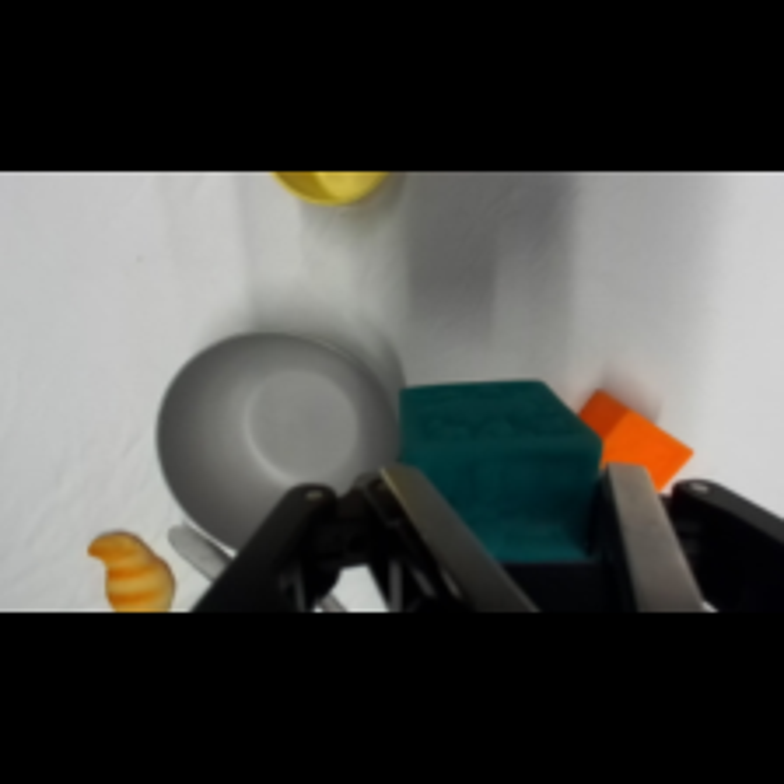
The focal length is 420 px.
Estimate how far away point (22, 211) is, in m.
0.320
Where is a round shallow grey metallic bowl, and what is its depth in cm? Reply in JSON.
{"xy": [250, 421], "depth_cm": 34.9}
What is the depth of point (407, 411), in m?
0.142
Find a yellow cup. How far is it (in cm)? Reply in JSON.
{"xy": [330, 190], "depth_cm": 30.2}
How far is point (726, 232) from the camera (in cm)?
29.7
